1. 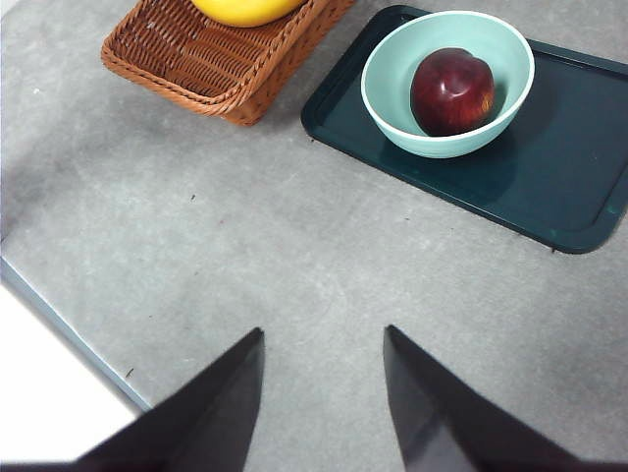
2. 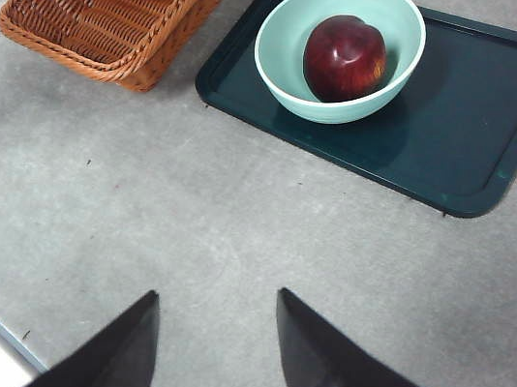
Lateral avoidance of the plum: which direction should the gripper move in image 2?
left

